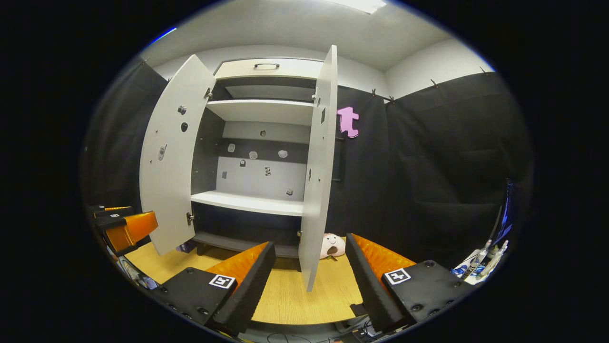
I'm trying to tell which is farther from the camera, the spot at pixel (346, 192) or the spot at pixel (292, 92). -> spot at pixel (346, 192)
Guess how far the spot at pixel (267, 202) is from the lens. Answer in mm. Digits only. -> 645
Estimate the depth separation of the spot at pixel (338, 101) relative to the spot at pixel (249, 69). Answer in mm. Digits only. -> 565
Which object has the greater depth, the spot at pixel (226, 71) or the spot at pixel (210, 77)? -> spot at pixel (226, 71)
